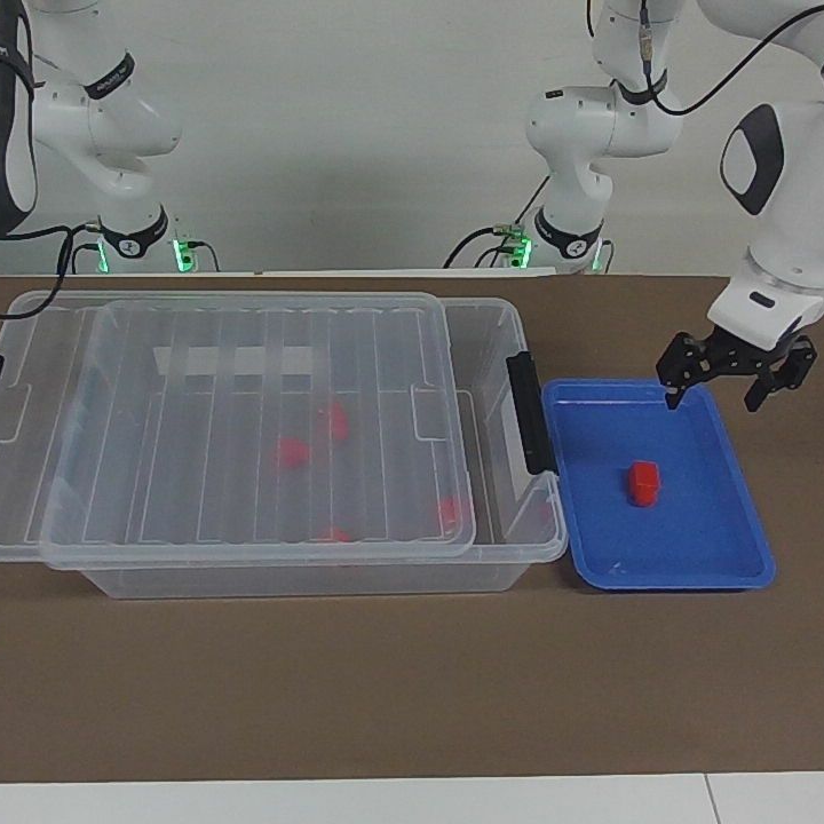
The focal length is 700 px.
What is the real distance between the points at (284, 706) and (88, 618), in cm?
27.2
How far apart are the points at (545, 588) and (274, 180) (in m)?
1.30
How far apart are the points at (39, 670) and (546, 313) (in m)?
0.93
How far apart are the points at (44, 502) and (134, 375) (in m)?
0.19
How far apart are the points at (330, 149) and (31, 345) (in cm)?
108.1
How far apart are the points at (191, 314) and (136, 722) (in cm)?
51.0
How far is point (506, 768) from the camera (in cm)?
79.1
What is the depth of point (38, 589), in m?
0.90
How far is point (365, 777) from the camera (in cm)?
78.5
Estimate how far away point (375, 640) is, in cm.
87.8
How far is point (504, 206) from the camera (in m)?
1.91
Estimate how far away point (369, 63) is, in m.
1.57
